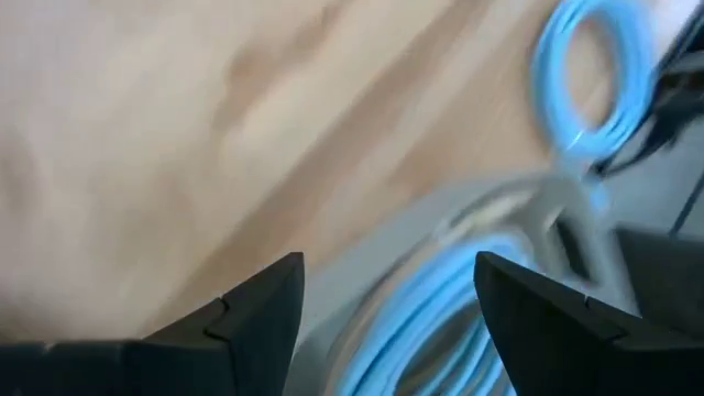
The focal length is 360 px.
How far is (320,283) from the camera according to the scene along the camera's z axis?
0.202 metres

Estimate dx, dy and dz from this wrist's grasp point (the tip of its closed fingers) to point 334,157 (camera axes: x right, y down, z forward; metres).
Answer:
(-0.021, -0.044, 0.091)

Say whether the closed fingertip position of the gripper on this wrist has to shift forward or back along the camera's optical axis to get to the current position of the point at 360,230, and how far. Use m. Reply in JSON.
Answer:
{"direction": "forward", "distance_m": 0.102}

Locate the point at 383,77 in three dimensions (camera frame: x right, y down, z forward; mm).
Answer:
(17, -74, 211)

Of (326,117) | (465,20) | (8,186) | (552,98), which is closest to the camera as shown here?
(8,186)

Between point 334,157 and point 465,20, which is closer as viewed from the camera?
point 334,157

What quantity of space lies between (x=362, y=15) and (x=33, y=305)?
0.690 feet

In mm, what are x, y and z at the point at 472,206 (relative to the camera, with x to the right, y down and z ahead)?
(82, 3, 248)

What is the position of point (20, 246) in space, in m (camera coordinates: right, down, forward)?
(-0.136, 0.018, 0.143)

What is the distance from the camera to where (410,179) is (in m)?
0.225

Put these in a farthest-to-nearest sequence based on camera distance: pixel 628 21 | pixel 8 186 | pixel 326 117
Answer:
1. pixel 628 21
2. pixel 326 117
3. pixel 8 186

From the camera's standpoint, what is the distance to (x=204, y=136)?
170 mm

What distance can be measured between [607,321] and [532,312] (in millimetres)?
15

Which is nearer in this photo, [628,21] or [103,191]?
[103,191]

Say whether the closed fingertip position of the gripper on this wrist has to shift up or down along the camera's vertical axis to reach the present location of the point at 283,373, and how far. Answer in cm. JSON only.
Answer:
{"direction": "down", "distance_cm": 2.3}

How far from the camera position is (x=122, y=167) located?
157mm

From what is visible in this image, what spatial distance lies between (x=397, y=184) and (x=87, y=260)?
0.532ft

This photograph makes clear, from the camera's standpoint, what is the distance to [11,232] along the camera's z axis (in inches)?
5.58

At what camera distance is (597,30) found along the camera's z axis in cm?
29.6

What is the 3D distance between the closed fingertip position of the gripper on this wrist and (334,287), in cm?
10.4

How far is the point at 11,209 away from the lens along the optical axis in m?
0.141

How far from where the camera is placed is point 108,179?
0.155 m

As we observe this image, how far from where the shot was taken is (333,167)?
0.659 ft

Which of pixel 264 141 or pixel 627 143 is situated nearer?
pixel 264 141

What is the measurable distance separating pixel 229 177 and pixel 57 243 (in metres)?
0.075

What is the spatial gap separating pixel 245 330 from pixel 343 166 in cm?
14.7

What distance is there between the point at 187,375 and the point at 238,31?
17.0 cm
